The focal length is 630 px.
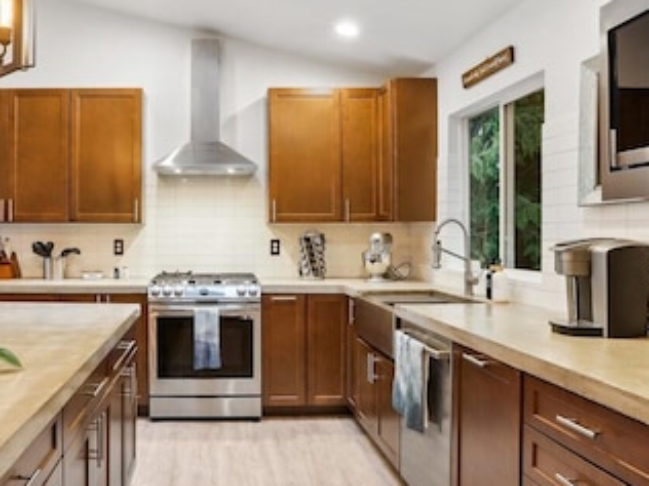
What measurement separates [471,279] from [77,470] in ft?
8.37

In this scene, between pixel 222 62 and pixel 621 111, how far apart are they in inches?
139

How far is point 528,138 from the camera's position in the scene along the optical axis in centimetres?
358

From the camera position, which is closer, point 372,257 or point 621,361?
point 621,361

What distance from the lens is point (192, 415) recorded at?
4028mm

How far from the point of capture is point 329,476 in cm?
324

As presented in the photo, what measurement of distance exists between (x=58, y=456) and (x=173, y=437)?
2409 mm

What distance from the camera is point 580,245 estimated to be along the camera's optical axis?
2297mm

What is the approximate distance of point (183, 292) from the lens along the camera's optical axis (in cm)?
400

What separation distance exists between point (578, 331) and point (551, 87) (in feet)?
4.39

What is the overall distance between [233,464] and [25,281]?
6.40 feet

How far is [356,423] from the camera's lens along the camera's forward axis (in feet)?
13.7

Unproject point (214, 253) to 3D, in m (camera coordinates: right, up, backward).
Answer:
(-0.86, -0.08, -4.73)

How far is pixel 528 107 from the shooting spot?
360 centimetres

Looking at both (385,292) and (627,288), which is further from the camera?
(385,292)

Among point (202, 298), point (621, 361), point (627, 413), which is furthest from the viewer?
point (202, 298)

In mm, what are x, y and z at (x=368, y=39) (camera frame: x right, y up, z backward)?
(265, 1353, -4259)

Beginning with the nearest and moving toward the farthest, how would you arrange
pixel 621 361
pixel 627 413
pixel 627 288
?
pixel 627 413, pixel 621 361, pixel 627 288

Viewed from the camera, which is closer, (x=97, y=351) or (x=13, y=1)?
(x=97, y=351)

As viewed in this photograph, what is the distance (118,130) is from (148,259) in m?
1.01

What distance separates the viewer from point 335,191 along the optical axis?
180 inches

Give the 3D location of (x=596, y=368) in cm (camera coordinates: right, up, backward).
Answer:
(64, -30, -168)

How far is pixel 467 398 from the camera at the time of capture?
235 centimetres
